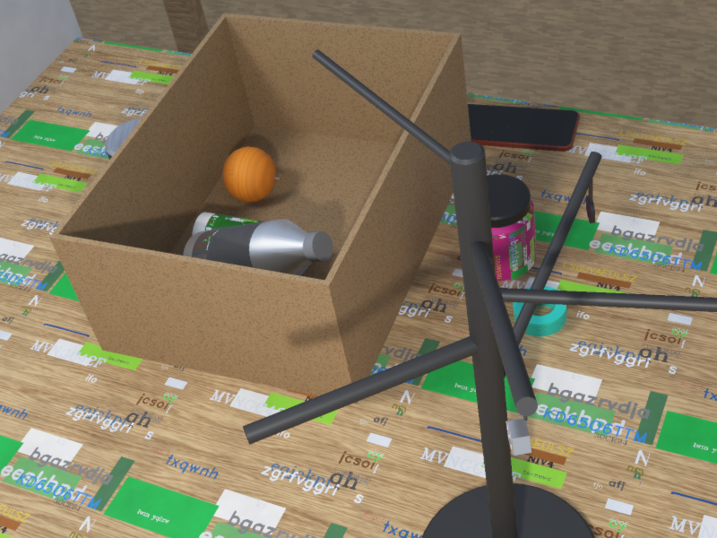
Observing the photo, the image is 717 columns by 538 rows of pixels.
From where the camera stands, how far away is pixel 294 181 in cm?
136.6

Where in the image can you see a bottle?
[263, 246]

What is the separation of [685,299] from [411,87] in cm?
68.9

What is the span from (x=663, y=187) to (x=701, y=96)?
171.6cm

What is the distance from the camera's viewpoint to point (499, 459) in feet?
2.736

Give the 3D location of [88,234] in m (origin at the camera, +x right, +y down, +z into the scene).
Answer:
(-0.278, -0.035, 1.146)

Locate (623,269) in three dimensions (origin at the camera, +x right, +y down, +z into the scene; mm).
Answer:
(282, 0, 1187)

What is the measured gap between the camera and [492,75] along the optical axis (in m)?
3.054

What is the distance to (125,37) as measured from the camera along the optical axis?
3476 mm

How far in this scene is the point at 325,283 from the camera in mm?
995

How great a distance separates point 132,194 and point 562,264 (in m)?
0.472

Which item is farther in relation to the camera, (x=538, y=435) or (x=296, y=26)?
(x=296, y=26)

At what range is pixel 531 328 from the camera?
1.133 metres

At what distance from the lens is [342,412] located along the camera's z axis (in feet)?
3.628

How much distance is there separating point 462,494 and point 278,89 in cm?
61.2

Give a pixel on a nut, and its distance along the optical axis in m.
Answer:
(518, 437), 0.515 m

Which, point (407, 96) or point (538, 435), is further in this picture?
point (407, 96)

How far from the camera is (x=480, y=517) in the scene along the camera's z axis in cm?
98.3

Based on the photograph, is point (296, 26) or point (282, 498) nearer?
point (282, 498)
